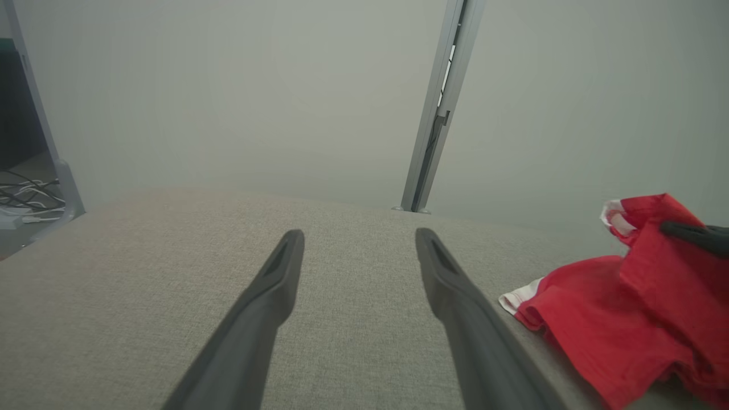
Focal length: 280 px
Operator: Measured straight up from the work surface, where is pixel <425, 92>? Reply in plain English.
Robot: Pixel <425, 92> is 15.2 cm above the work surface.
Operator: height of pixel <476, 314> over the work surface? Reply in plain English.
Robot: Pixel <476, 314> is 14.4 cm above the work surface.
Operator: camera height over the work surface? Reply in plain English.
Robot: The camera is 19.5 cm above the work surface.
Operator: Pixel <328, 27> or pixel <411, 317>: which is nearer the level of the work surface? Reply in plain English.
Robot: Of pixel <328, 27> and pixel <411, 317>, pixel <411, 317> is lower.
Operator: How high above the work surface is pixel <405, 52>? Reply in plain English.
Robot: Measured up from the work surface, pixel <405, 52> is at 22.4 cm.
